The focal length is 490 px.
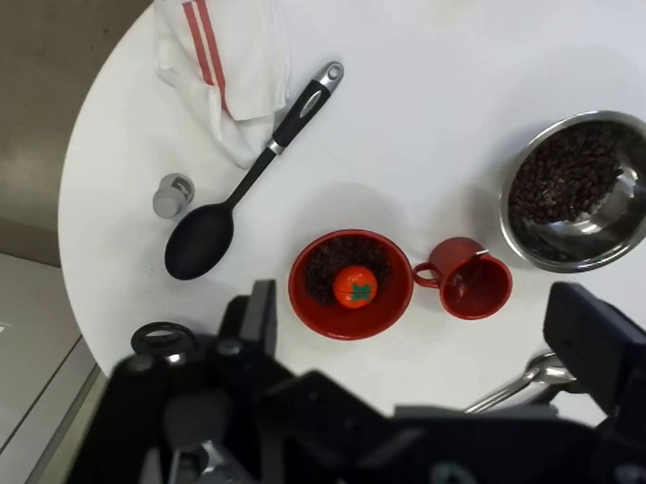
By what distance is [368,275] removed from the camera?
2.197 feet

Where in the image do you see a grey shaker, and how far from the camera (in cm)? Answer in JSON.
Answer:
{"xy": [173, 195], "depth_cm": 59.4}

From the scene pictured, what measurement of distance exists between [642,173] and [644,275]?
0.18 metres

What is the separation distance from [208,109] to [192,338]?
0.920 feet

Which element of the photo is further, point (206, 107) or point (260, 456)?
point (206, 107)

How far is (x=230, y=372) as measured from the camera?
10.7 cm

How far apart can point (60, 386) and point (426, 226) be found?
0.92m

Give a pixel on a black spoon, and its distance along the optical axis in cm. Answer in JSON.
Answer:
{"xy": [200, 243], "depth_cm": 64.0}

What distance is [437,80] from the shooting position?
1.980 feet

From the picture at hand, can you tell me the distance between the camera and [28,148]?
1376 millimetres

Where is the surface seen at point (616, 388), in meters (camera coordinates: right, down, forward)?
(0.076, 0.038, 0.129)

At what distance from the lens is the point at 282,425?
91mm

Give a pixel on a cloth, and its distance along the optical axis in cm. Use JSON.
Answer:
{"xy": [249, 73], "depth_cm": 57.8}

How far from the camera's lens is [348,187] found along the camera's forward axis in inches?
25.52

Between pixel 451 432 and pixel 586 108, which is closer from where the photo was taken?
pixel 451 432

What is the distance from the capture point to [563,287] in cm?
15.4

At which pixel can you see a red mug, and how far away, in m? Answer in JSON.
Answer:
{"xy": [457, 256], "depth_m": 0.653}

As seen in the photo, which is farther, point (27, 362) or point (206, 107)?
point (27, 362)

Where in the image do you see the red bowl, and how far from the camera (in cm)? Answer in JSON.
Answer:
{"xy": [350, 325], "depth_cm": 67.9}

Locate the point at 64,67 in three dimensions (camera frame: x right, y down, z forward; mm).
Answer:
(-682, -460, 1293)

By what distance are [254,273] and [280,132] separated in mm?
202

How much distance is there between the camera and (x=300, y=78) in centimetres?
59.8
